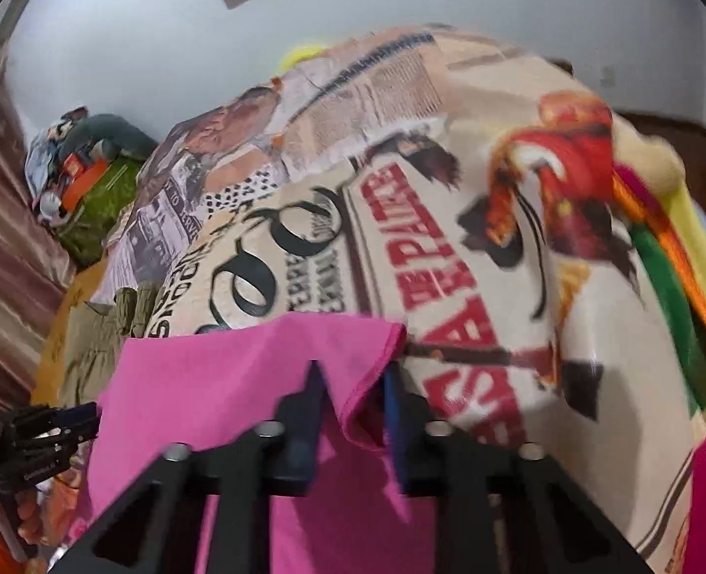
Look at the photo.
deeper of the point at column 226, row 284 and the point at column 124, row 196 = point at column 124, row 196
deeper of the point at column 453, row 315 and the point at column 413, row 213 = point at column 413, row 213
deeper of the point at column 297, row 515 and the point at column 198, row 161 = point at column 198, row 161
